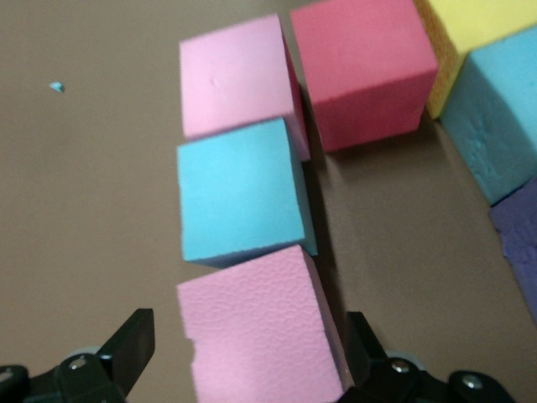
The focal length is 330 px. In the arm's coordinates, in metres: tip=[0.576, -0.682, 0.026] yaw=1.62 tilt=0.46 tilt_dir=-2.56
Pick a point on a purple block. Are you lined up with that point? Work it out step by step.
Purple block: pixel (513, 216)
Spot straight below the gripper: (250, 328)
Gap right in the image ≈ 0.131 m
Gap up in the image ≈ 0.050 m
Image right, in the arm's axes = (cos(yaw), sin(yaw)) = (cos(1.62), sin(1.62)) = (-0.049, 0.999)
Image up, in the arm's axes = (-sin(yaw), cos(yaw)) = (-0.999, -0.049)
Move = gap right · image right + gap up · image up = 0.131 · (-0.049, 0.999) + 0.050 · (-0.999, -0.049) = (-0.056, 0.128) m
New position = tip + move = (0.576, -0.682) + (-0.056, 0.128) = (0.520, -0.554) m
Length of the move = √((-0.056)² + 0.128²) = 0.140 m
Lined up (within 0.02 m)? 0.140 ≥ 0.02, so no
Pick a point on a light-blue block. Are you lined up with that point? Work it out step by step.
Light-blue block: pixel (489, 115)
Spot straight below the gripper: (250, 328)
Gap right in the image ≈ 0.121 m
Gap up in the image ≈ 0.092 m
Image right, in the arm's axes = (cos(yaw), sin(yaw)) = (cos(1.62), sin(1.62)) = (-0.049, 0.999)
Image up, in the arm's axes = (-sin(yaw), cos(yaw)) = (-0.999, -0.049)
Move = gap right · image right + gap up · image up = 0.121 · (-0.049, 0.999) + 0.092 · (-0.999, -0.049) = (-0.098, 0.116) m
New position = tip + move = (0.576, -0.682) + (-0.098, 0.116) = (0.478, -0.566) m
Length of the move = √((-0.098)² + 0.116²) = 0.152 m
Lined up (within 0.02 m)? 0.152 ≥ 0.02, so no
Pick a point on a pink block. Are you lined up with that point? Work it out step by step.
Pink block: pixel (367, 54)
Spot straight below the gripper: (250, 328)
Gap right in the image ≈ 0.069 m
Gap up in the image ≈ 0.125 m
Image right, in the arm's axes = (cos(yaw), sin(yaw)) = (cos(1.62), sin(1.62)) = (-0.049, 0.999)
Image up, in the arm's axes = (-sin(yaw), cos(yaw)) = (-0.999, -0.049)
Move = gap right · image right + gap up · image up = 0.069 · (-0.049, 0.999) + 0.125 · (-0.999, -0.049) = (-0.128, 0.063) m
New position = tip + move = (0.576, -0.682) + (-0.128, 0.063) = (0.448, -0.619) m
Length of the move = √((-0.128)² + 0.063²) = 0.143 m
Lined up (within 0.02 m)? 0.143 ≥ 0.02, so no
